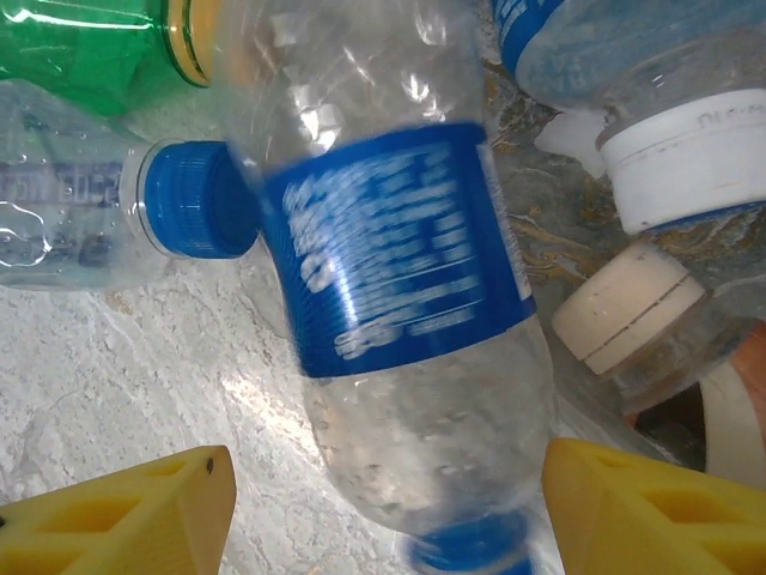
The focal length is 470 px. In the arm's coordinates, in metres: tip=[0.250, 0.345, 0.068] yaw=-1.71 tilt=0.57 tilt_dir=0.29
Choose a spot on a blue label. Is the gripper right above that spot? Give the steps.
Blue label: pixel (395, 252)
Spot straight below the gripper: (389, 465)
Gap right in the picture ≈ 0.004 m
Gap up in the picture ≈ 0.041 m
Picture right, in the arm's axes = (cos(yaw), sin(yaw)) = (cos(-1.71), sin(-1.71)) = (-0.139, -0.990)
Picture up, in the arm's axes = (-sin(yaw), cos(yaw)) = (0.990, -0.139)
Move = gap right × picture right + gap up × picture up = 0.004 × (-0.139, -0.990) + 0.041 × (0.990, -0.139) = (0.040, -0.010) m
Goal = tip + move = (0.250, 0.345) + (0.040, -0.010) = (0.290, 0.335) m
Length of the move = √(0.040² + (-0.010)²) = 0.041 m
Lined up (within 0.02 m)? 0.041 ≥ 0.02, so no
